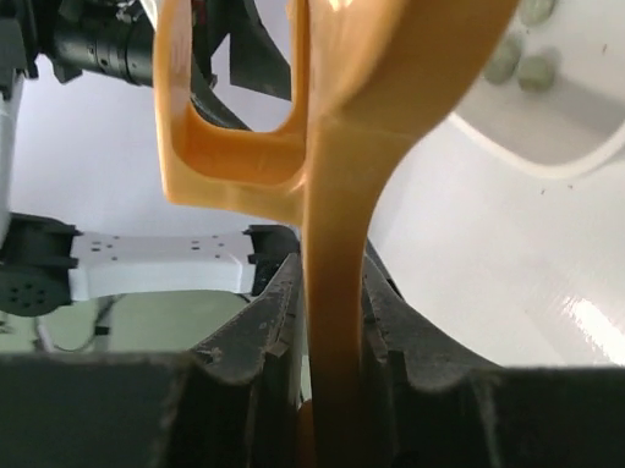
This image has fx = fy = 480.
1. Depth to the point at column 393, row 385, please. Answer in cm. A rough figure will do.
The point at column 393, row 385 sits about 6cm away.
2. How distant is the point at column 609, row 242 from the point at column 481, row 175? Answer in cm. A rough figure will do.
14cm
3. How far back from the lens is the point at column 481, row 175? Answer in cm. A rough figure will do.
Looks like 44cm.
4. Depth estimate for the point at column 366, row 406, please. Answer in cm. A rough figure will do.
The camera is 9cm from the point at column 366, row 406.
